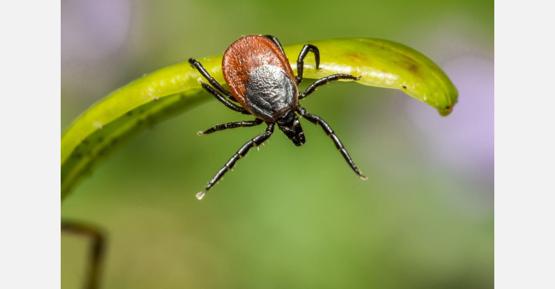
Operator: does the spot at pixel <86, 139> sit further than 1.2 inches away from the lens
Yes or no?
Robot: no
